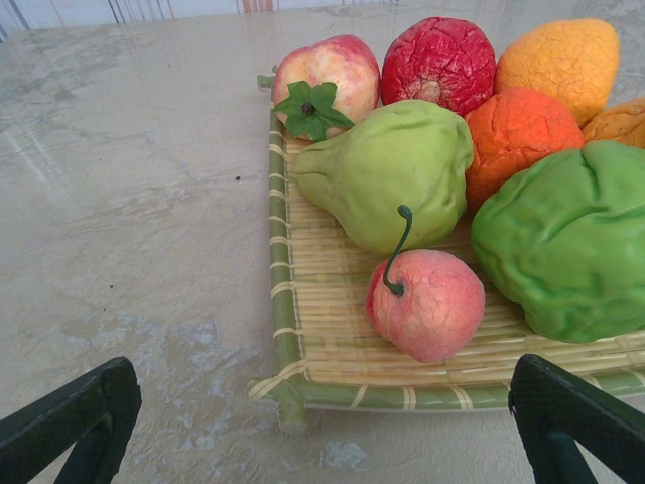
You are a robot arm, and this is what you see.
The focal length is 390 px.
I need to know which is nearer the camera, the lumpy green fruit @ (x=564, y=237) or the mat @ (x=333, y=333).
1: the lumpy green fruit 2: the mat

1

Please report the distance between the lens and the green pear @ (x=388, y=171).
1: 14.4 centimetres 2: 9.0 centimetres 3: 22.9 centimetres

1

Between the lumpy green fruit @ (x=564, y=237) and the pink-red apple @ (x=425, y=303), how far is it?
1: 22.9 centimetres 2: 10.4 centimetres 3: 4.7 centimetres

3

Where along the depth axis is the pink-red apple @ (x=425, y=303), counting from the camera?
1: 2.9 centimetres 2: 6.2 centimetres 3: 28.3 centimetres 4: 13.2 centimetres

4

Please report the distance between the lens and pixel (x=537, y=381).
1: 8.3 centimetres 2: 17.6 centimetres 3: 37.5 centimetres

1

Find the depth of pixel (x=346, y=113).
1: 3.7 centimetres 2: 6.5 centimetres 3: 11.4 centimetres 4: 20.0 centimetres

4

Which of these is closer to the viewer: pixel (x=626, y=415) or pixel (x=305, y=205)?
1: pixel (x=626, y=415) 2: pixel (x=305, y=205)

1

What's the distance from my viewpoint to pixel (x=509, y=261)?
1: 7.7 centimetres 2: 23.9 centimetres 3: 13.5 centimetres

3

